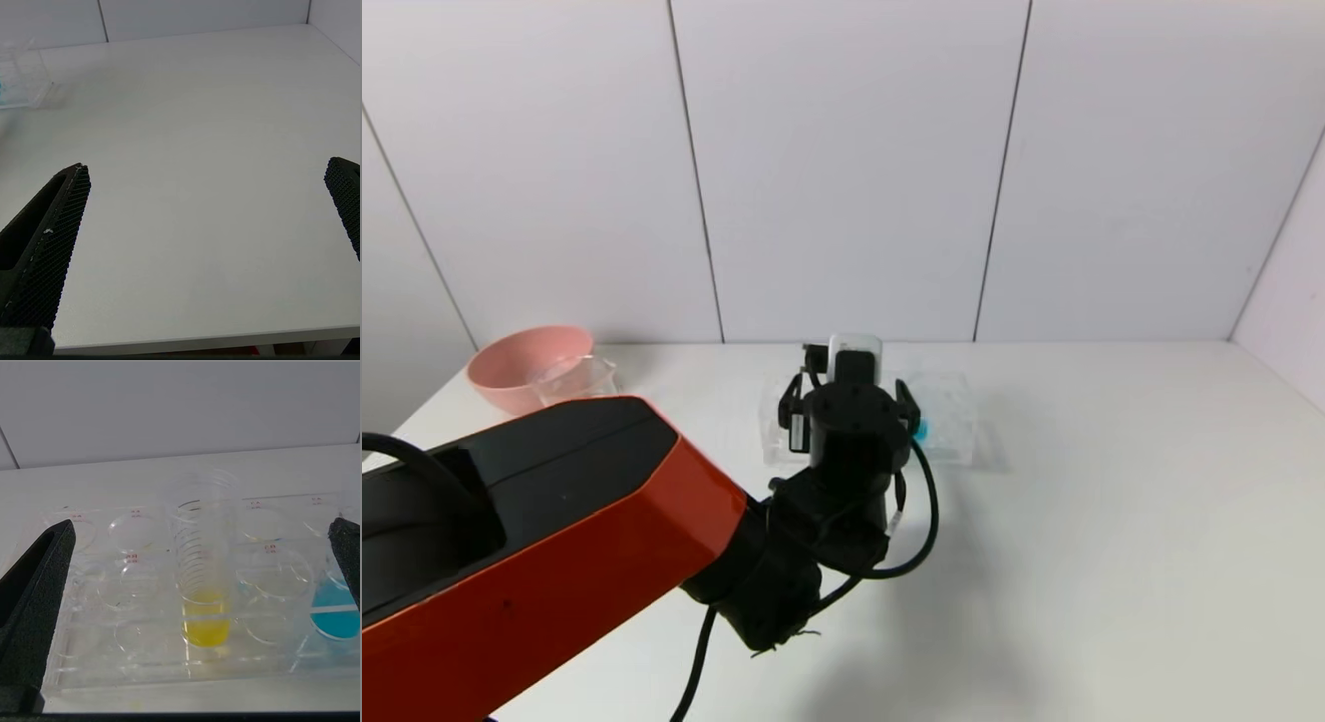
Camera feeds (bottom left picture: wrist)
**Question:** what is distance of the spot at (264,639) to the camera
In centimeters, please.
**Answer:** 21.4

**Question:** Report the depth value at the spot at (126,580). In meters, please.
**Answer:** 0.255

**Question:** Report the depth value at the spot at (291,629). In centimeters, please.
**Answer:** 21.8

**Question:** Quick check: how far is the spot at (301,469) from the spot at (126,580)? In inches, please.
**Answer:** 8.9

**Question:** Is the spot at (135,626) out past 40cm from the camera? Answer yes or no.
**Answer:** No.

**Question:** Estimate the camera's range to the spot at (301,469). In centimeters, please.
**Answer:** 34.9

